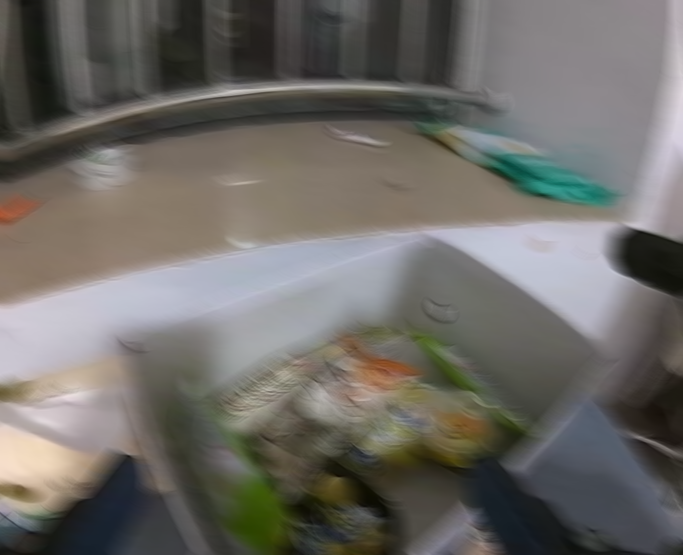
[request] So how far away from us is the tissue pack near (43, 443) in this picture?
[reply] Maybe 19.0 centimeters.
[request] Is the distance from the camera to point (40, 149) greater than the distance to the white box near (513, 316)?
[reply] Yes.
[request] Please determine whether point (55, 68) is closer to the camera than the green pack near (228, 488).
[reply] No.
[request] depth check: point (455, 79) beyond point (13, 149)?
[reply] Yes.
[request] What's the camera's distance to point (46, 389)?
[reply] Roughly 22.3 centimeters from the viewpoint.
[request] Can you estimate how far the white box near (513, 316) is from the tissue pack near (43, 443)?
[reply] Just about 38.0 centimeters.
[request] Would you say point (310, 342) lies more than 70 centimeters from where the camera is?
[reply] No.
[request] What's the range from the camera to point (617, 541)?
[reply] The depth is 22.0 centimeters.
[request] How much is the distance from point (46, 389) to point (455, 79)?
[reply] roughly 103.0 centimeters
